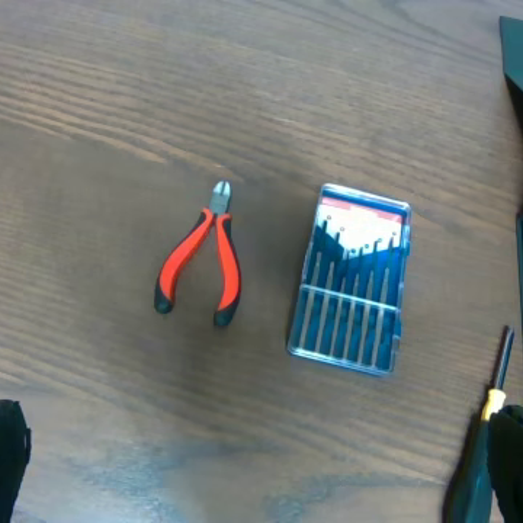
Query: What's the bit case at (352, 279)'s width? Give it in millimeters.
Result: 72 mm wide.
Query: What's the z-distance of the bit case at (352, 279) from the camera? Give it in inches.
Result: Roughly 13.1 in.
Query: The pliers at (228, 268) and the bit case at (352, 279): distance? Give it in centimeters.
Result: approx 8.7 cm
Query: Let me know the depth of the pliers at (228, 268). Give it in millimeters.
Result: It's roughly 327 mm from the lens.
